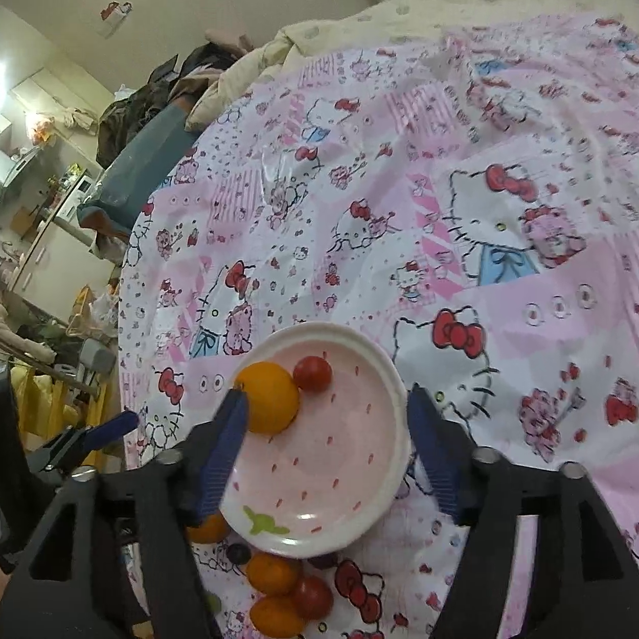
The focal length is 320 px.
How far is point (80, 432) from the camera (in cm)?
19.0
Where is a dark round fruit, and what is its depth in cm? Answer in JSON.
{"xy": [237, 552], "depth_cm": 22.2}
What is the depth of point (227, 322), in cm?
35.6
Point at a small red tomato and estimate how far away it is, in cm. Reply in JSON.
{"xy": [312, 372], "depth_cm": 25.7}
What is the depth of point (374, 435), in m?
0.227
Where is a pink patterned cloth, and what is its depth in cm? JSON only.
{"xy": [522, 206], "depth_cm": 22.6}
